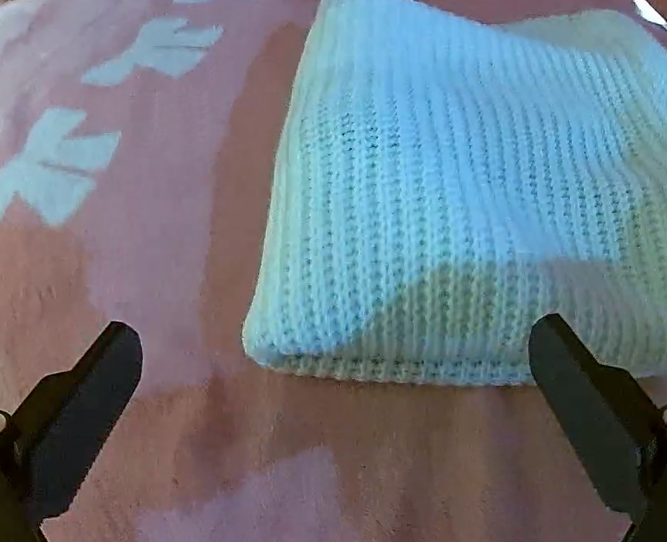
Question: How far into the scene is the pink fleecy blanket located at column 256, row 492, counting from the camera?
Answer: About 6.5in from the camera.

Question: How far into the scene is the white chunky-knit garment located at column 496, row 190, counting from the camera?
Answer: About 6.8in from the camera.

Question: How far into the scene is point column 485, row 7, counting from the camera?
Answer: About 15.3in from the camera.

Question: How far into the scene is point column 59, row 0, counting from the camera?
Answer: About 14.5in from the camera.

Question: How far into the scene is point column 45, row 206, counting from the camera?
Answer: About 9.5in from the camera.

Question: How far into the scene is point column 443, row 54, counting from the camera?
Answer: About 8.3in from the camera.

